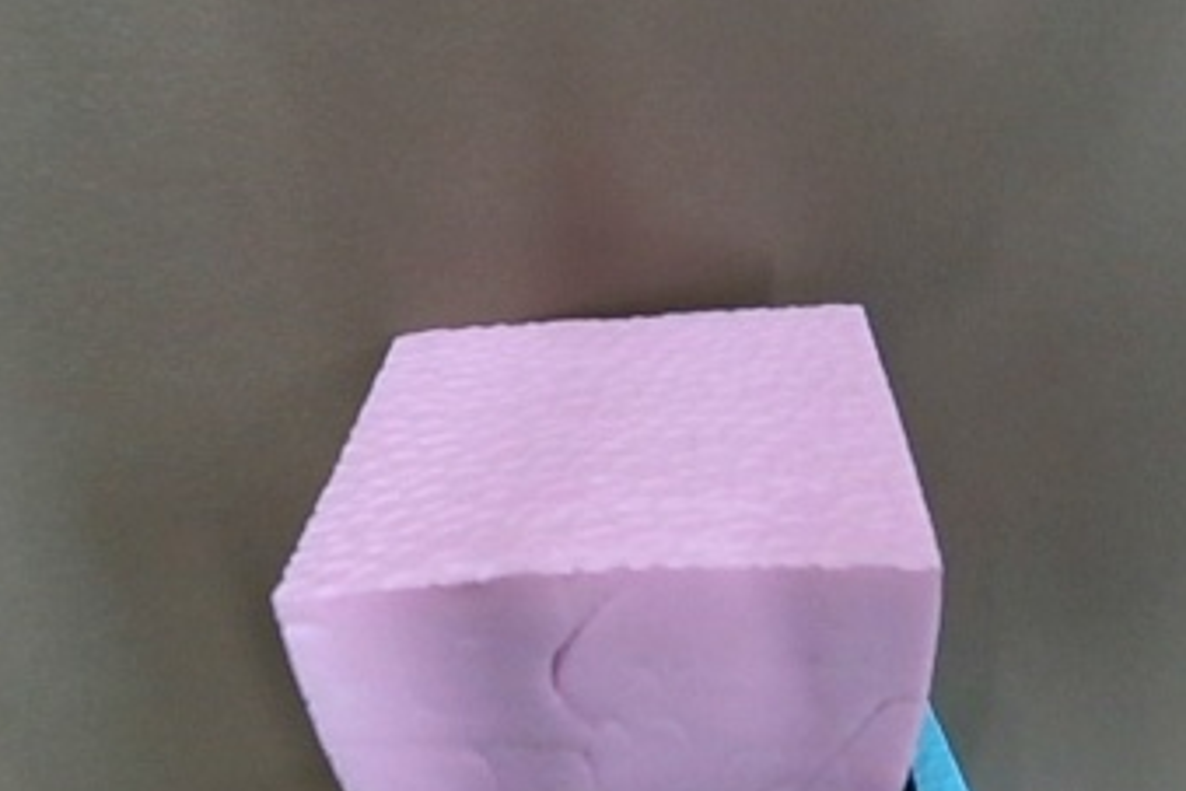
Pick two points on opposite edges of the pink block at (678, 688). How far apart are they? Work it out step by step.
Real span ≈ 5.5 cm
Edge pixels: (308, 710), (927, 674)
Span in the image = √((927 − 308)² + (710 − 674)²) = 620 px
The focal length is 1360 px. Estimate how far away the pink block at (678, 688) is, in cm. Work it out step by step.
Depth = focal length × real span ÷ span in the image = 1360 × 5.5 ÷ 620 = 12.1 cm
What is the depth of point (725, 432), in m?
0.138
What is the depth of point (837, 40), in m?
0.166
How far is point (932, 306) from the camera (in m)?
0.184
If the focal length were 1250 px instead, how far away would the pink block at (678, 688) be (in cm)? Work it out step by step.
Depth = focal length × real span ÷ span in the image = 1250 × 5.5 ÷ 620 = 11.1 cm
